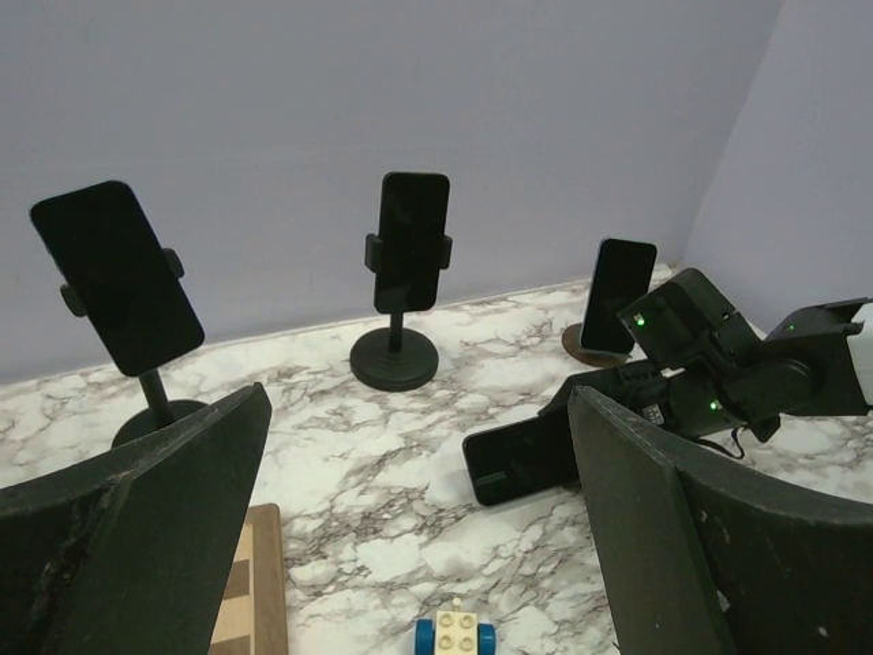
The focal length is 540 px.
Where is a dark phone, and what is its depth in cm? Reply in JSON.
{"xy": [96, 231], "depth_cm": 39.8}
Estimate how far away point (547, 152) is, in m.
0.729
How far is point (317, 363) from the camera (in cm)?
67.5
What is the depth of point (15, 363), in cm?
60.7
